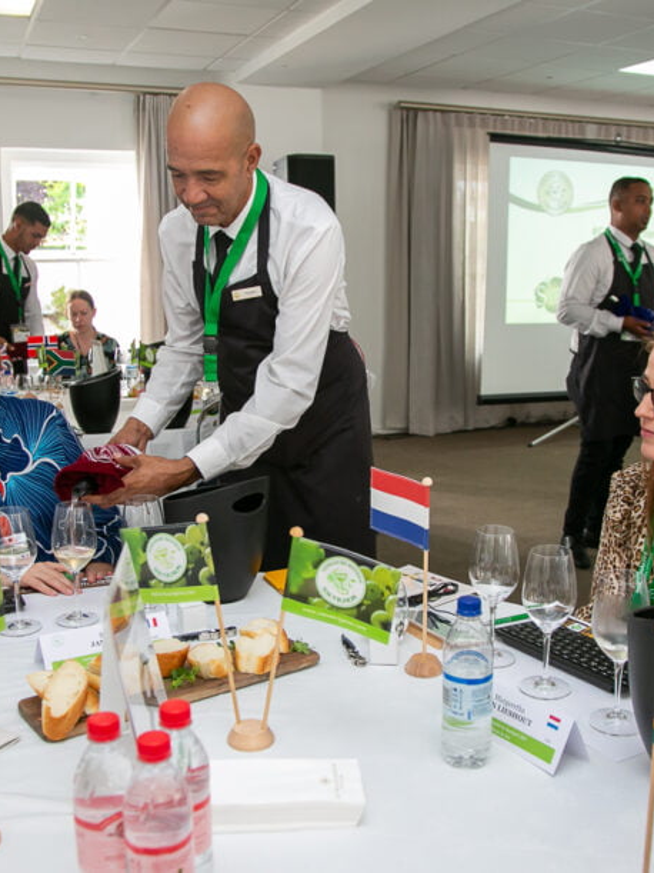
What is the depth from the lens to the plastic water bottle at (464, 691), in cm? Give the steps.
Edges: (469, 594), (466, 768)
True size across the line of sight ~ 21.0 cm
Size in pixels = sqrt((469 - 466)**2 + (768 - 594)**2) = 174 px
Focal length ~ 910 px
Distance = focal length * true size / size in pixels = 910 * 21.0 / 174 = 109.8 cm
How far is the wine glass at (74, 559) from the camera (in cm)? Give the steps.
Edges: (74, 499), (74, 628)
True size across the line of sight ~ 22.3 cm
Size in pixels = 628 - 499 = 129 px
Distance = focal length * true size / size in pixels = 910 * 22.3 / 129 = 157.3 cm
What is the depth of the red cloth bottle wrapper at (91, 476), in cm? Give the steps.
Edges: (55, 492), (139, 451)
True size across the line of sight ~ 18.4 cm
Size in pixels = sqrt((139 - 55)**2 + (492 - 451)**2) = 93 px
Distance = focal length * true size / size in pixels = 910 * 18.4 / 93 = 180.0 cm
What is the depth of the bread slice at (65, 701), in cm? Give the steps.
Edges: (73, 660), (53, 741)
True size across the line of sight ~ 10.8 cm
Size in pixels = sqrt((73 - 53)**2 + (741 - 660)**2) = 83 px
Distance = focal length * true size / size in pixels = 910 * 10.8 / 83 = 118.4 cm
